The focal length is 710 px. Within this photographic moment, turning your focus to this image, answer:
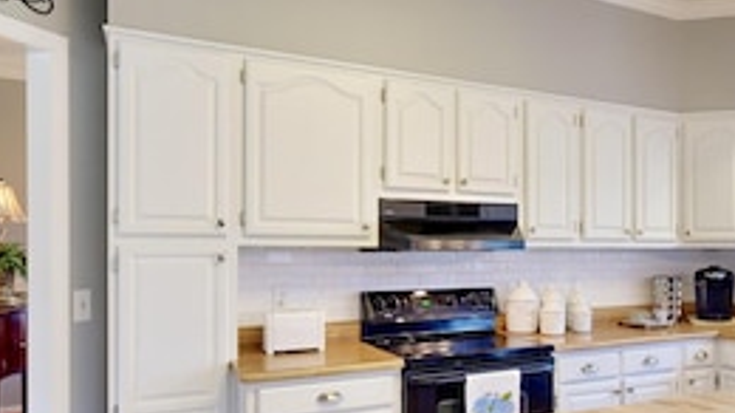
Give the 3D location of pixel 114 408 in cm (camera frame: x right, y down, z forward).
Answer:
(-94, 80, 287)

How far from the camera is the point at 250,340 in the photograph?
3.38m

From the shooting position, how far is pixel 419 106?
3493mm

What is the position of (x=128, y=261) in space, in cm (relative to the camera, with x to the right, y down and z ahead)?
(-87, 24, 295)

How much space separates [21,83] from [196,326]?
4060mm

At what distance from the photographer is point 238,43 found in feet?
10.7

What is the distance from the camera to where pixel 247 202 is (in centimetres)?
314

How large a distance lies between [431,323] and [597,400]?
93 cm

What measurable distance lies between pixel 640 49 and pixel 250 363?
2.86 meters

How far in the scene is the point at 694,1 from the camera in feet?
13.8

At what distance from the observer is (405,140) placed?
3.44 meters

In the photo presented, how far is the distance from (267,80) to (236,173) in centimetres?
42

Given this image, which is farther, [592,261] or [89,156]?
[592,261]

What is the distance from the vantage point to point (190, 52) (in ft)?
10.3

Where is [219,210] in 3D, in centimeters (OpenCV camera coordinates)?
(-57, 4, 309)

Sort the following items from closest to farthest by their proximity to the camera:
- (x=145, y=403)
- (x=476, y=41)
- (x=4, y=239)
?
(x=145, y=403) → (x=476, y=41) → (x=4, y=239)

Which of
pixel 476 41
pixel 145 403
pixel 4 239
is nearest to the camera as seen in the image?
pixel 145 403

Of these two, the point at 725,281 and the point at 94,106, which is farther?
the point at 725,281

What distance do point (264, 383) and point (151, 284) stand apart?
1.97 feet

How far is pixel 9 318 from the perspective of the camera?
454 cm

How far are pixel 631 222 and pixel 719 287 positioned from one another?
766 millimetres

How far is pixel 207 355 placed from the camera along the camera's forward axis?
3.00 meters

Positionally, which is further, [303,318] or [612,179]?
[612,179]
